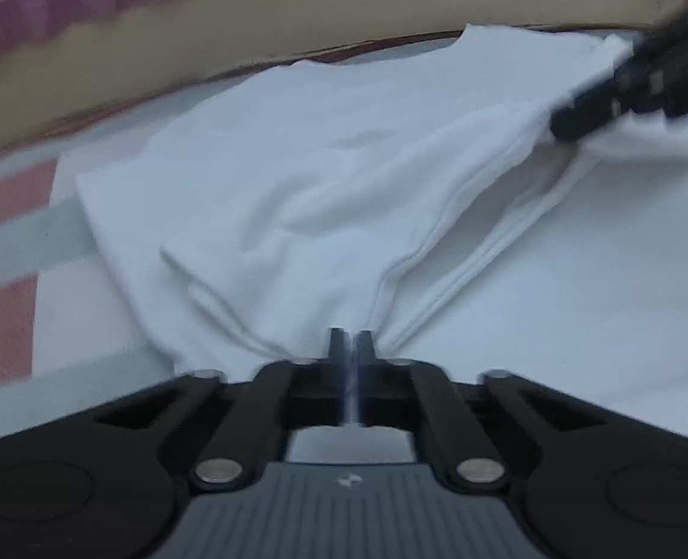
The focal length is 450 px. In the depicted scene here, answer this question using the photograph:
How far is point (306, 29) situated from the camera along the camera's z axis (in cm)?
35.6

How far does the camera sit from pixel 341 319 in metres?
0.180

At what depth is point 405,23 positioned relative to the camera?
0.386m

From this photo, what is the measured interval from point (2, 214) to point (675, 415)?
422mm

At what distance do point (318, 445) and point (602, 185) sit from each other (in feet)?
0.734

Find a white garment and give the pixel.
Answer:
(318, 179)

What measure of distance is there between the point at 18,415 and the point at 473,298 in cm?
22.6

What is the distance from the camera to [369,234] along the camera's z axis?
20.2 cm

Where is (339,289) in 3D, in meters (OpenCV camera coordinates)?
(-0.002, 0.004, 0.187)

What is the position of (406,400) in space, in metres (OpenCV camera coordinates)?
(0.014, 0.028, 0.099)

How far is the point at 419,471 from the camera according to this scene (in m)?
0.064

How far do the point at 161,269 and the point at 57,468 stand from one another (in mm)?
153

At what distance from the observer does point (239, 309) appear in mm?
180

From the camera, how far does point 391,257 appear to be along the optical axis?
191 millimetres

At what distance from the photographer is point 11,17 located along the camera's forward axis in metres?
0.228

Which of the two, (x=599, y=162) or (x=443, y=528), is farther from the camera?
(x=599, y=162)

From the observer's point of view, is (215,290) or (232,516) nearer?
(232,516)

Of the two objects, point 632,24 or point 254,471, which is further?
point 632,24

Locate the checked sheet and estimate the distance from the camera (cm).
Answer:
(1, 275), 21.8 cm
